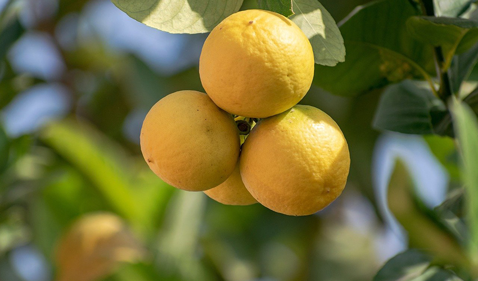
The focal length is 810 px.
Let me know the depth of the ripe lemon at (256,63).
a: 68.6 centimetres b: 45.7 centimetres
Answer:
b: 45.7 centimetres
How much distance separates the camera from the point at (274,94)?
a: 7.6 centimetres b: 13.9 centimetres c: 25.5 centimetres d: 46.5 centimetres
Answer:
d: 46.5 centimetres
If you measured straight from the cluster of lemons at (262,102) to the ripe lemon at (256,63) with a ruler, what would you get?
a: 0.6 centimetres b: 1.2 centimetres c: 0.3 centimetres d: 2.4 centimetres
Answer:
d: 2.4 centimetres
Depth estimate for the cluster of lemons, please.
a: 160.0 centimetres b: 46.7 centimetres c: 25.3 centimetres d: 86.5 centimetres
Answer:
b: 46.7 centimetres
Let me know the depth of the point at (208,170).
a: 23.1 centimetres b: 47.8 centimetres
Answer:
b: 47.8 centimetres
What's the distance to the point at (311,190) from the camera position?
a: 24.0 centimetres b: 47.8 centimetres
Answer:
b: 47.8 centimetres
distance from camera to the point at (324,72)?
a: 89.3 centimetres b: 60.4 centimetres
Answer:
b: 60.4 centimetres
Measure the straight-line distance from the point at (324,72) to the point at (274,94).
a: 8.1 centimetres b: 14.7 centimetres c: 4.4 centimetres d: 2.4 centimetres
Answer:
b: 14.7 centimetres
